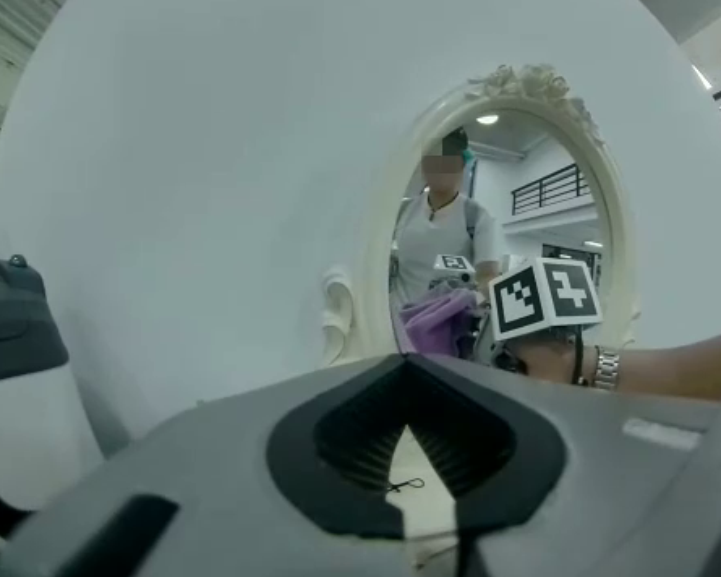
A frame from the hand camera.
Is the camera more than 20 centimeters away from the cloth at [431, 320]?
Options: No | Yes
Yes
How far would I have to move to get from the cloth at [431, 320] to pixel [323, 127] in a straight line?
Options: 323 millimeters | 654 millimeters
323 millimeters
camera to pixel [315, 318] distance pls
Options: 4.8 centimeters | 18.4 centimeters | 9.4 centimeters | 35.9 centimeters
35.9 centimeters
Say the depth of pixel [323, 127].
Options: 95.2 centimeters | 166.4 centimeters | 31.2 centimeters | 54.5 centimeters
31.2 centimeters
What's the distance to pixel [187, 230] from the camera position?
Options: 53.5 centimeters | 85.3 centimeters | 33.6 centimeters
33.6 centimeters
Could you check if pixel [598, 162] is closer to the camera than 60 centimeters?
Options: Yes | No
Yes
